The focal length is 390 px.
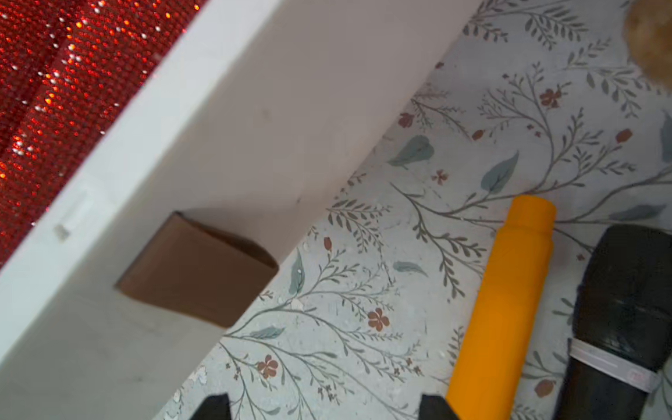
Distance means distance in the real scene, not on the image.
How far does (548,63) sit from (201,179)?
0.908 feet

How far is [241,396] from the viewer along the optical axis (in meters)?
0.290

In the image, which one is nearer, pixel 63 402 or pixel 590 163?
pixel 63 402

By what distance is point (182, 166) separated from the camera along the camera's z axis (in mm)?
75

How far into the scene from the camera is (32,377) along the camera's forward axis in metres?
0.078

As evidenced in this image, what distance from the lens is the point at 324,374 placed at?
275 mm

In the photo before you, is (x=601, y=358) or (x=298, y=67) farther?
(x=601, y=358)

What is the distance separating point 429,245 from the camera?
0.272 m

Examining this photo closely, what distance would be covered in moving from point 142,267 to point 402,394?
21.9 centimetres

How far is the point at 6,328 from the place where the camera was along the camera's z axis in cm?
7.1

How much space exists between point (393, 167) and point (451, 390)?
0.143m

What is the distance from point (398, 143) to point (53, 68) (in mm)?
223

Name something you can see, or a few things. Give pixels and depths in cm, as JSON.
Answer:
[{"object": "red mics", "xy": [108, 38], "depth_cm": 12.3}, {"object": "orange mic", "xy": [501, 314], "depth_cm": 22.5}]

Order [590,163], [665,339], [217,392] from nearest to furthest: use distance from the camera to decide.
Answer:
[665,339], [590,163], [217,392]

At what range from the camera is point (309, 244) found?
0.301m

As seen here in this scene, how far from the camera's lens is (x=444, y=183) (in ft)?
0.914

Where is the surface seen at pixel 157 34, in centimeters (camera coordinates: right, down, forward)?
(-6.1, -5.6, 12.9)

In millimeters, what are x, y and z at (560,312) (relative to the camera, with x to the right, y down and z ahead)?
(134, 57, 241)
